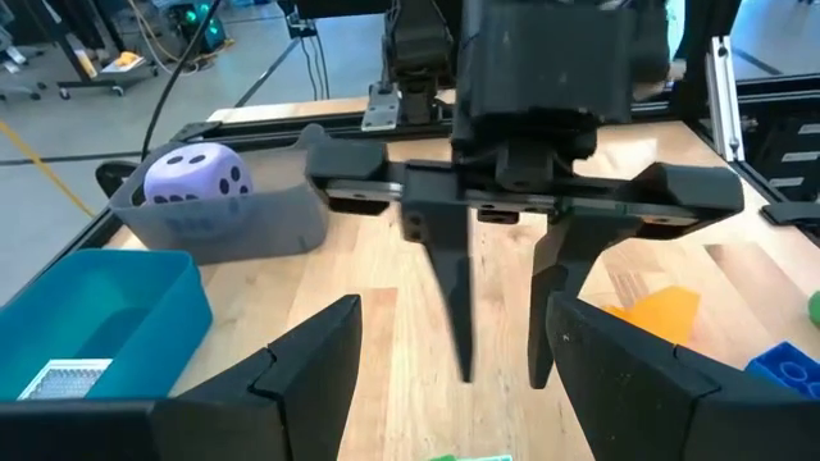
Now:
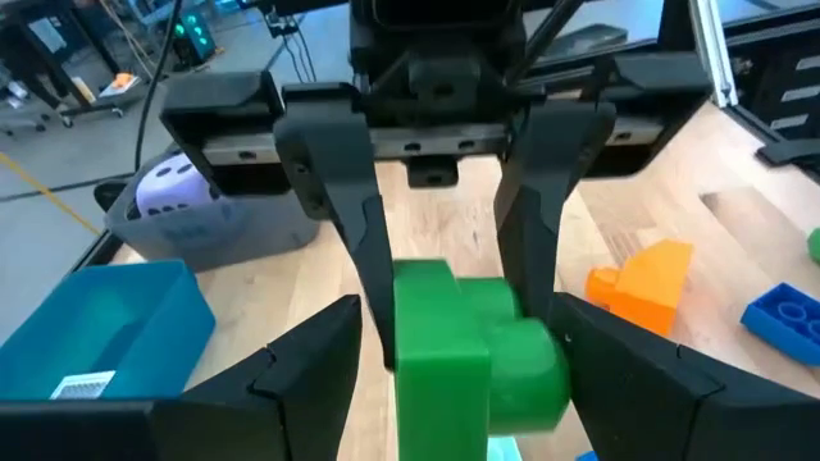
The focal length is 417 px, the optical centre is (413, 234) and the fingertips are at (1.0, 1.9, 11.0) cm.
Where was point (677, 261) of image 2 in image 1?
[684, 311]
